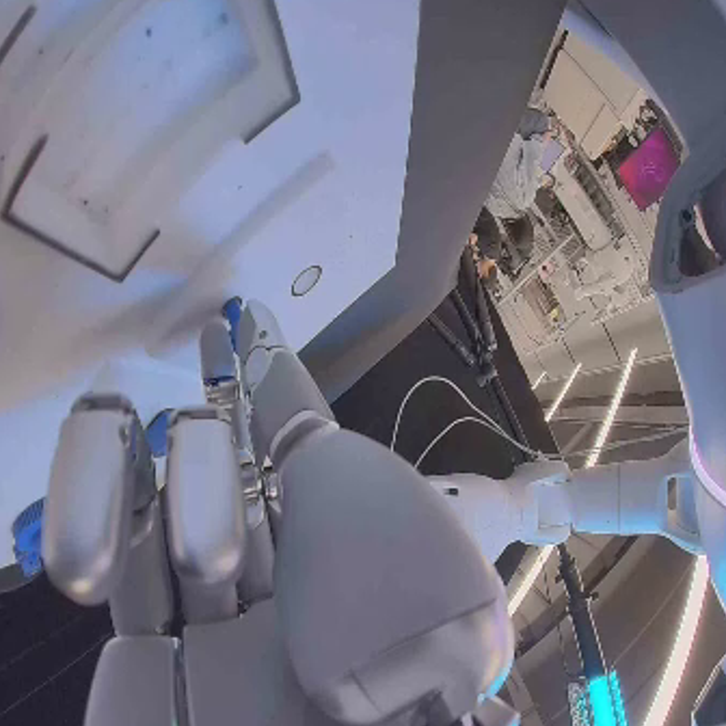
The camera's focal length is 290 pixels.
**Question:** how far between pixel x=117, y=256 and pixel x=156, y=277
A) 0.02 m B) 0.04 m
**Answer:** B) 0.04 m

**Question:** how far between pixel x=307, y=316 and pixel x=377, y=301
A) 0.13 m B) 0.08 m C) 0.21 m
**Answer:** A) 0.13 m

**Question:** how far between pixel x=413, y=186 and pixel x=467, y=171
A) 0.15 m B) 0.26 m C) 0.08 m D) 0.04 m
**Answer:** C) 0.08 m

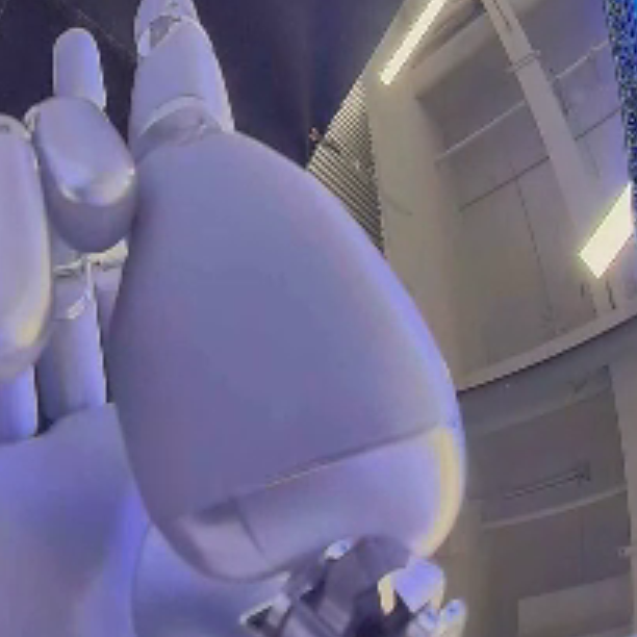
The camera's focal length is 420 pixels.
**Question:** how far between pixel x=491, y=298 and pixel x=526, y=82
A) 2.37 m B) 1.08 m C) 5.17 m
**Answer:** B) 1.08 m

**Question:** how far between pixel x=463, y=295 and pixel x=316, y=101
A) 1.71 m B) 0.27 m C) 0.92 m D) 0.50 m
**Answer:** A) 1.71 m

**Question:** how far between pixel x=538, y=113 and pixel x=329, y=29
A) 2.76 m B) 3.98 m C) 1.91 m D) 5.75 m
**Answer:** C) 1.91 m

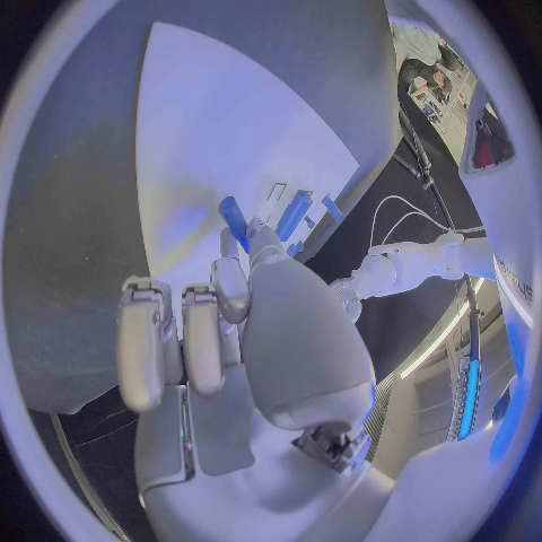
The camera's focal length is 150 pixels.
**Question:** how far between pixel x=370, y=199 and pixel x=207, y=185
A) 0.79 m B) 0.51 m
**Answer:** A) 0.79 m

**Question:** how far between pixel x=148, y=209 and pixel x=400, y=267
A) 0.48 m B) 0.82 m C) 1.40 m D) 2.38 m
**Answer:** A) 0.48 m

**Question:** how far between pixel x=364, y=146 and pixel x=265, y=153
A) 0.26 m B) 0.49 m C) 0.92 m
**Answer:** A) 0.26 m

